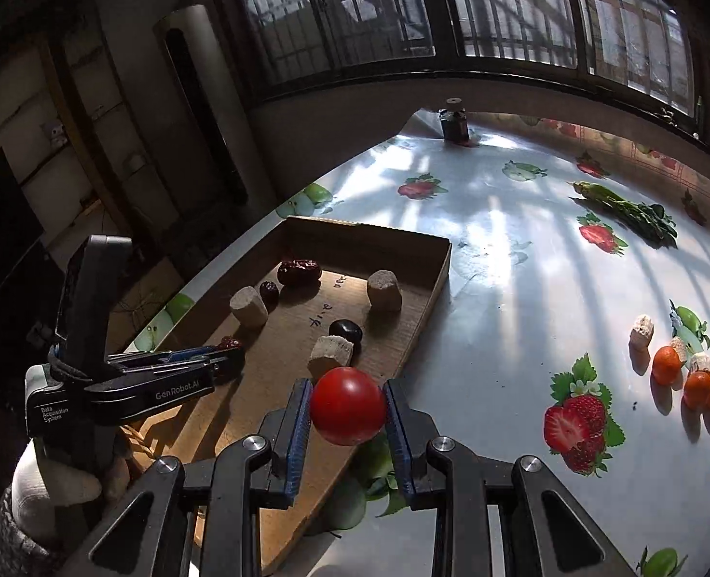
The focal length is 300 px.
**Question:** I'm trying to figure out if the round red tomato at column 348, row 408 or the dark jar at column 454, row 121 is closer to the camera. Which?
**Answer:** Should be the round red tomato.

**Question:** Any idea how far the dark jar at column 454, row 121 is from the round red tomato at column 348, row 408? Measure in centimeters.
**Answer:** I'd say 60.6 centimeters.

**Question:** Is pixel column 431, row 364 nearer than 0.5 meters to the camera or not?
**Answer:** Yes

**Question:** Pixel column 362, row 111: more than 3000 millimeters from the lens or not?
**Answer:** No

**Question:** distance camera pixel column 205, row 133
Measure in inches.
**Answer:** 58.3 inches or so.

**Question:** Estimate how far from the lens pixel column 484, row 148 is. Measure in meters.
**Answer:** It's 0.506 meters away.

